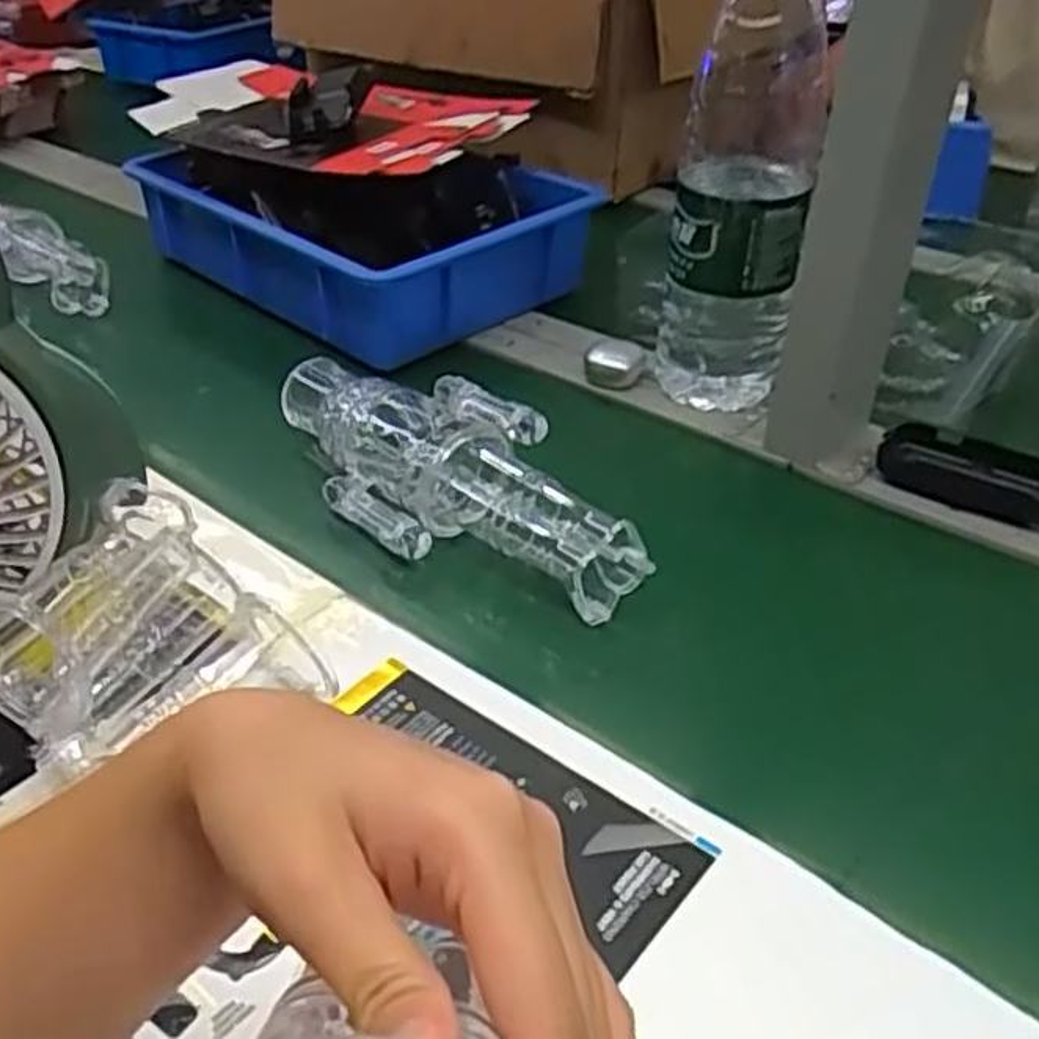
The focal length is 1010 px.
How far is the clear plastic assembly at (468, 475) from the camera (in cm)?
65.8
